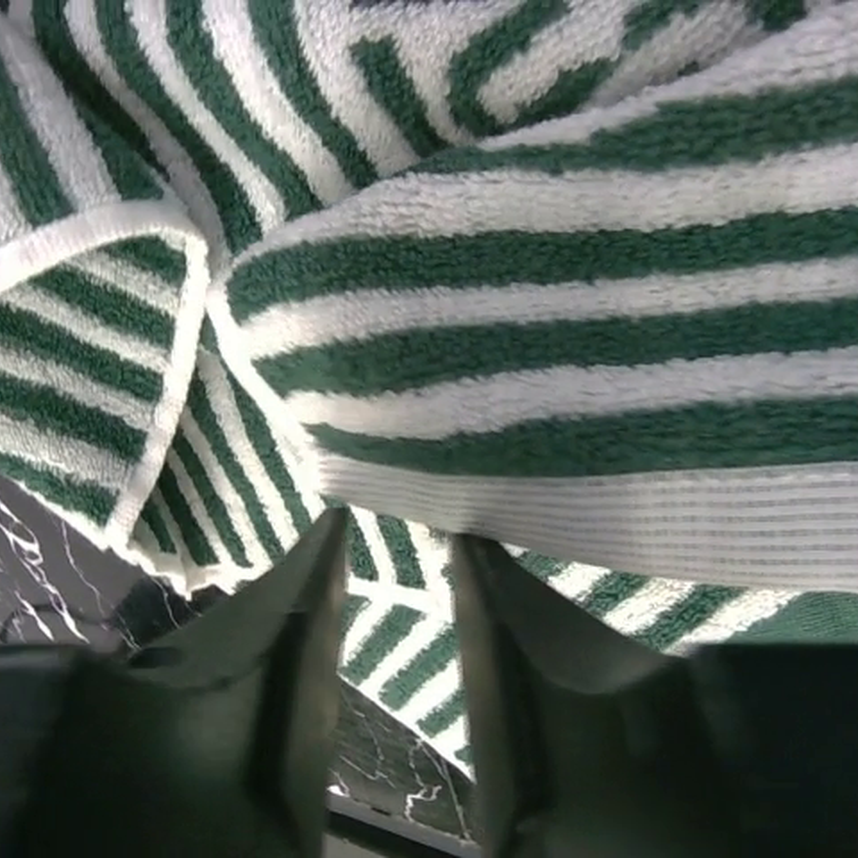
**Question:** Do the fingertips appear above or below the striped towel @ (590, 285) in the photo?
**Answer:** Below

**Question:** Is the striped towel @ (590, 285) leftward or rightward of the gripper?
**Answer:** Right

